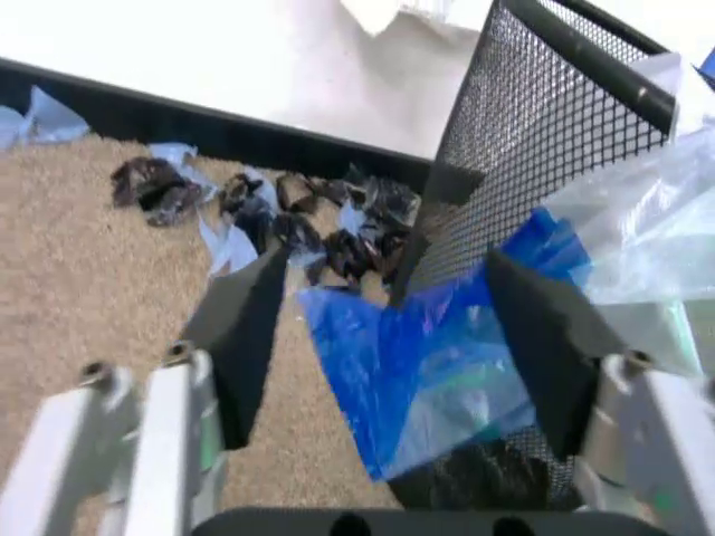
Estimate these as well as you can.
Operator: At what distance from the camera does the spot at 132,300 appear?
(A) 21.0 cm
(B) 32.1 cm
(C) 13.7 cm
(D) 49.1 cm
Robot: B
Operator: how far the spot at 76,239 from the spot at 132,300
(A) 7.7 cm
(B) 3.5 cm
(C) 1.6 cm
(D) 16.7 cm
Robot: A
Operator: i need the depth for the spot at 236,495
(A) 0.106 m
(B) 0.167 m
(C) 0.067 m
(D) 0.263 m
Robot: D
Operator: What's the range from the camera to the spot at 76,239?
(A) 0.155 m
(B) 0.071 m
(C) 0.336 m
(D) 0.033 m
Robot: C
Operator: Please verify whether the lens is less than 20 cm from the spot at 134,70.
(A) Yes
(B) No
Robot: B
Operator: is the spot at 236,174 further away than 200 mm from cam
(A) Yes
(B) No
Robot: A
